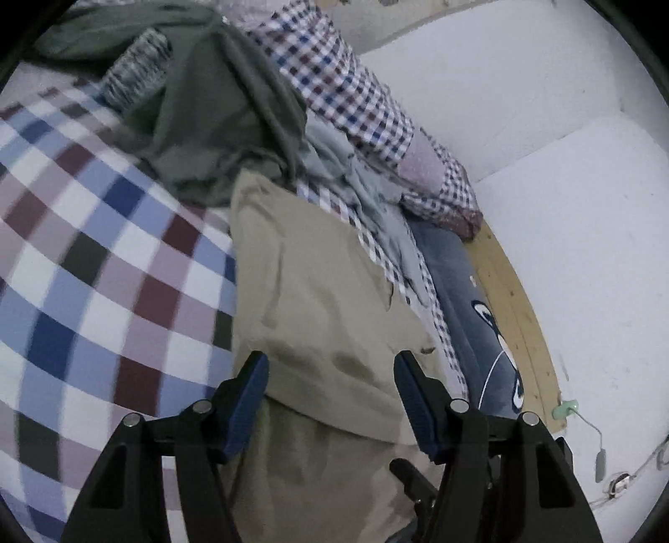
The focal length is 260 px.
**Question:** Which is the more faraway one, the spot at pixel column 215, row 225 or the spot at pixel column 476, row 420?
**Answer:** spot at pixel column 215, row 225

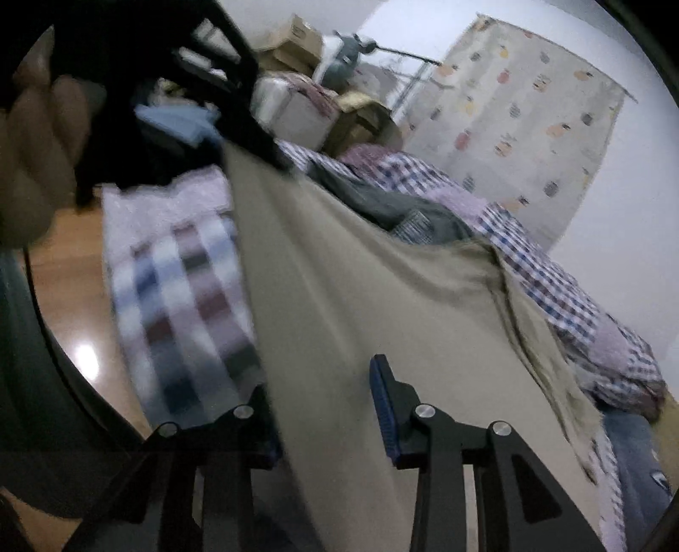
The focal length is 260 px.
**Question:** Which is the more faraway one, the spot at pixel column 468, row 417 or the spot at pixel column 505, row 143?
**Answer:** spot at pixel column 505, row 143

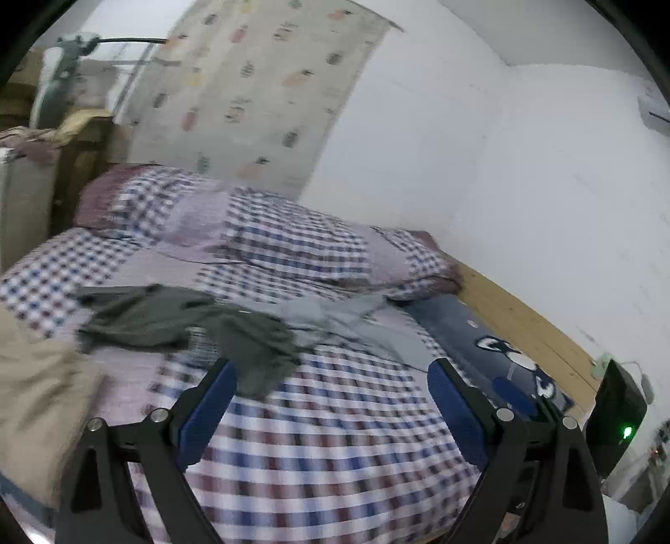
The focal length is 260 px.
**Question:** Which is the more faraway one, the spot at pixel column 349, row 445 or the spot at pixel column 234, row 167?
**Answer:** spot at pixel column 234, row 167

